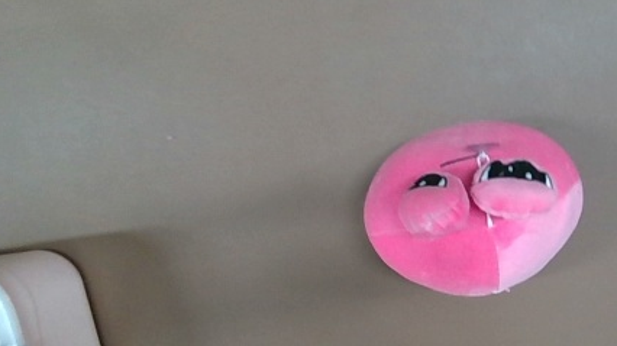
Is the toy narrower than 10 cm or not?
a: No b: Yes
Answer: a
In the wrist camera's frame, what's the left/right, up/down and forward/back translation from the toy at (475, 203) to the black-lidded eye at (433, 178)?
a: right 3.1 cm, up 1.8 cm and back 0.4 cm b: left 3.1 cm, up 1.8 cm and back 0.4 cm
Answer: b
